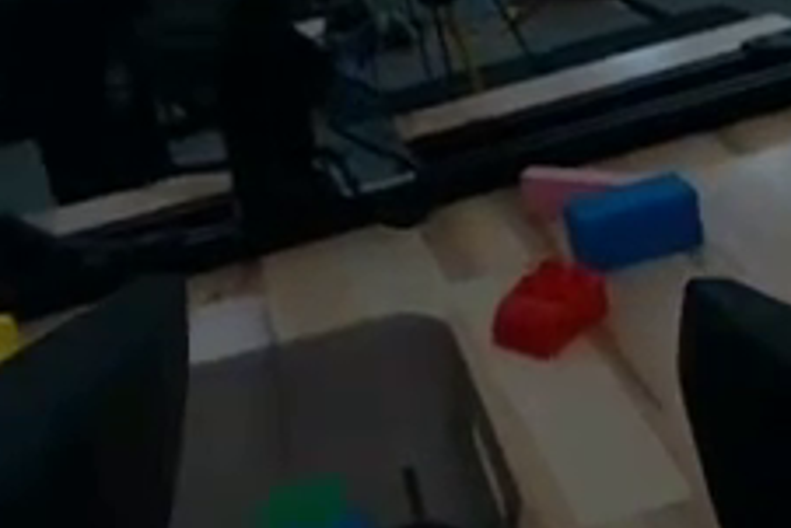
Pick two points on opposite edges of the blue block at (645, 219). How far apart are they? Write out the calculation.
Real span: about 6.5 cm
Endpoints: (569, 240), (697, 206)
Span in the image = sqrt((697 - 569)^2 + (240 - 206)^2) = 132 px
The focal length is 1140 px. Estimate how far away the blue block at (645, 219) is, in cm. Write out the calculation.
Distance = focal length * real span / span in the image = 1140 * 6.5 / 132 = 56.1 cm
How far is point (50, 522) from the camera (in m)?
0.07
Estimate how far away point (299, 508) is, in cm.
39.2
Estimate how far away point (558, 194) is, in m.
0.62
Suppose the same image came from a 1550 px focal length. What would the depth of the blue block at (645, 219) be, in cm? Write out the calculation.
Distance = focal length * real span / span in the image = 1550 * 6.5 / 132 = 76.3 cm
